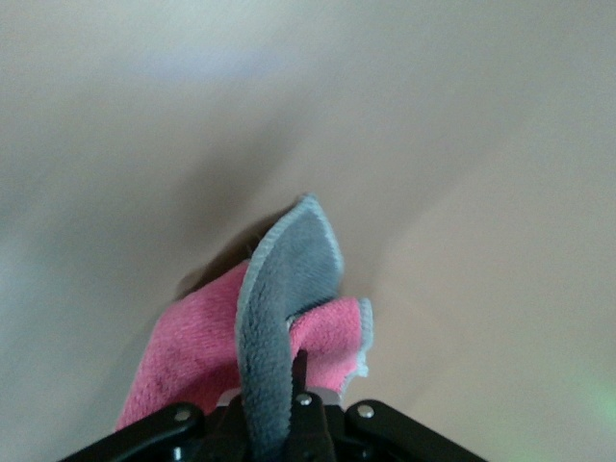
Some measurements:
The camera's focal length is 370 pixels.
Which object lies further away from the lens, the point at column 566, row 93 or the cloth seen at column 279, row 327?
A: the point at column 566, row 93
B: the cloth seen at column 279, row 327
A
The point at column 332, row 126 vs the point at column 160, row 95, which is nearer the lens?
A: the point at column 160, row 95
B: the point at column 332, row 126
A
Distance of the point at column 324, row 353 from the lens?
A: 8.9 cm
B: 4.8 cm
C: 2.6 cm
D: 16.2 cm
D
Kindly provide the distance between the cloth seen at column 279, row 327 and the point at column 31, row 114.
A: 11.0 cm
B: 5.6 cm
A
